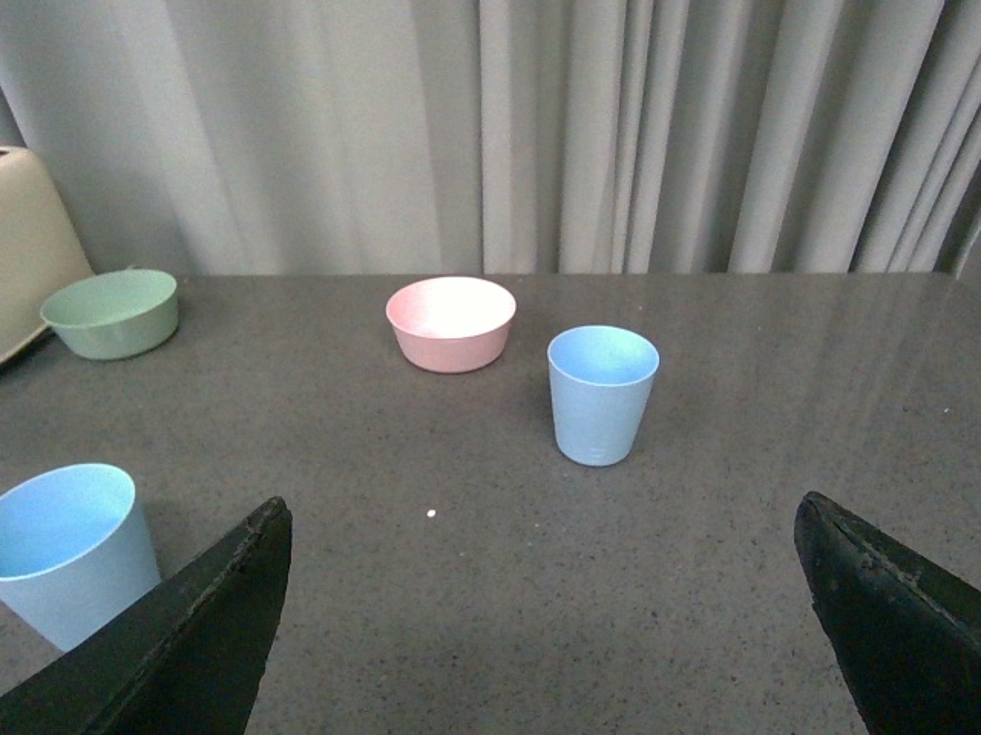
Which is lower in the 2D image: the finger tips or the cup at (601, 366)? the finger tips
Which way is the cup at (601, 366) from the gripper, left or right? right
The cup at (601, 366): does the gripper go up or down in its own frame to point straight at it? down
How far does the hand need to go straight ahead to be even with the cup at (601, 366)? 33.7 cm
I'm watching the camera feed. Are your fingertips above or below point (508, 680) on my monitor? above
